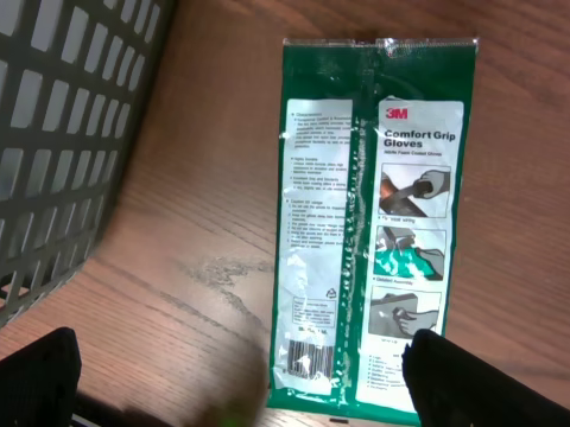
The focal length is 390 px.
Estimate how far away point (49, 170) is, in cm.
21.1
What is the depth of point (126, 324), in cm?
35.6
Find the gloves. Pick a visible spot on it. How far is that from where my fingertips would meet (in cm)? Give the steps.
Where the fingertips would meet: pixel (234, 350), depth ≈ 9.5 cm
Gloves: pixel (373, 225), depth ≈ 28.8 cm
Forward = object depth − fingertip depth = 28.8 − 9.5 = 19.3 cm
Right of the fingertips ≈ 10.2 cm
Down from the fingertips ≈ -2.5 cm
Distance = √(forward² + right² + down²) = √(19.3² + 10.2² + (-2.5)²) = 22.0 cm
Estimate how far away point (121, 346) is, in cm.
35.9
